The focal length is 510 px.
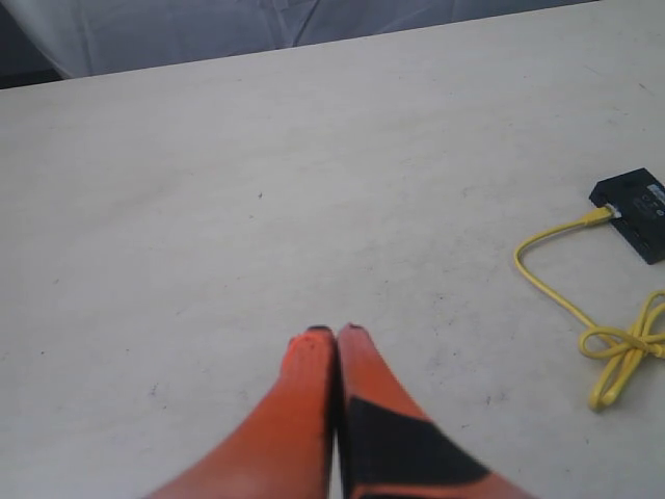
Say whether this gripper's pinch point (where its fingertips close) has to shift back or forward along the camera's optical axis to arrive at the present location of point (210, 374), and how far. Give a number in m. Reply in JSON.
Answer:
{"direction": "forward", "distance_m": 0.265}

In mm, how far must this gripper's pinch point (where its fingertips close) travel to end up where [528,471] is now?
291

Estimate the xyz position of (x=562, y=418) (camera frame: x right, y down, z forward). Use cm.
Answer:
(16.4, 13.6, 36.5)

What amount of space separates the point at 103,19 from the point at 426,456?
70.3 centimetres

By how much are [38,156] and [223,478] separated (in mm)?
552

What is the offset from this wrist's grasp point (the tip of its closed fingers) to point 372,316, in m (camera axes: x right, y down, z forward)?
(0.032, 0.041, 0.294)

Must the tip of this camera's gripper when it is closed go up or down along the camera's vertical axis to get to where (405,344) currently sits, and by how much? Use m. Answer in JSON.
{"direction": "down", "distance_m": 0.060}

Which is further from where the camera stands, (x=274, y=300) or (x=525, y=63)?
(x=525, y=63)

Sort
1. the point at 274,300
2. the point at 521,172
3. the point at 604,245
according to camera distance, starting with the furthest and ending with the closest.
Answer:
the point at 521,172 → the point at 604,245 → the point at 274,300

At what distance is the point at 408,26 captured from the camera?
2.503ft

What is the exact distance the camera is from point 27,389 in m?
0.379

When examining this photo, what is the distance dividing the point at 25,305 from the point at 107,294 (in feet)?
0.211

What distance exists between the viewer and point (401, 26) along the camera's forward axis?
760 mm

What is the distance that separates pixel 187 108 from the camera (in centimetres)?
57.1

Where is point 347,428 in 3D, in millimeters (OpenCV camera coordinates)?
(3, 34, 86)

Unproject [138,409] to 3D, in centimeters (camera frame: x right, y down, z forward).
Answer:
(-13.7, 13.1, 37.0)

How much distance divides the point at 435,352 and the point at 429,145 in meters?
0.231

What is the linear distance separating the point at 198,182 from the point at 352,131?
17.0 centimetres

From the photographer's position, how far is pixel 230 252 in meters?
0.453

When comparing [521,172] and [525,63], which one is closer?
[521,172]

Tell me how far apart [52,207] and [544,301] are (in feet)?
1.468

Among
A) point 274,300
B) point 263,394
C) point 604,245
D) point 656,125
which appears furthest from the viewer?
point 656,125

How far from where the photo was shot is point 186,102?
577 millimetres

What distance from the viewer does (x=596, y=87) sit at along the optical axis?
59.2 cm

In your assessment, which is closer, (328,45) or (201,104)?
(201,104)

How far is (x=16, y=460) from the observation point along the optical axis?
1.146 ft

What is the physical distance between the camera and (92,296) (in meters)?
0.425
